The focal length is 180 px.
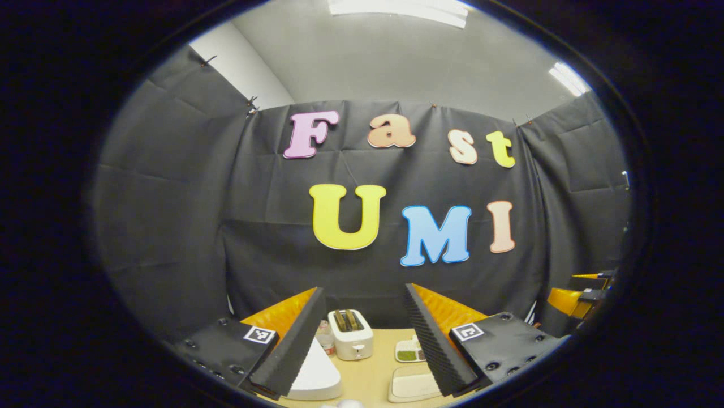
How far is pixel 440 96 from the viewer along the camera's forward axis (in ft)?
5.971

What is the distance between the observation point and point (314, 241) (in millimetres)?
820

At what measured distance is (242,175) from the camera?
2.774 feet

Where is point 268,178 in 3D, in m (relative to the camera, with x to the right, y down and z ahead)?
(-0.498, -0.174, 0.855)

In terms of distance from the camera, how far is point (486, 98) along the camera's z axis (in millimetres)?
1569

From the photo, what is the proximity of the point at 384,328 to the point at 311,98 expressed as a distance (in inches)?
119.39

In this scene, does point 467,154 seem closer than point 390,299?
No

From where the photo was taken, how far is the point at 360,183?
86.5 centimetres

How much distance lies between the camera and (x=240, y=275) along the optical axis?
761mm

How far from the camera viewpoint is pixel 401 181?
867 mm

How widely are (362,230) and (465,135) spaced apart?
90.0 cm

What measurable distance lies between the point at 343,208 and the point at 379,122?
57.5cm

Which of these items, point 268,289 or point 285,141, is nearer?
point 268,289

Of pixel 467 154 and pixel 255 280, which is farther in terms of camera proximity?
pixel 467 154

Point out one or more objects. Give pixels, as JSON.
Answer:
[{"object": "white rice cooker", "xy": [316, 371]}]

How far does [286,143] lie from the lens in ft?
2.923

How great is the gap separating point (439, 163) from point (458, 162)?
0.130 m

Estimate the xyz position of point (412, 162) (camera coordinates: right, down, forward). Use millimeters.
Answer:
(252, -257, 877)
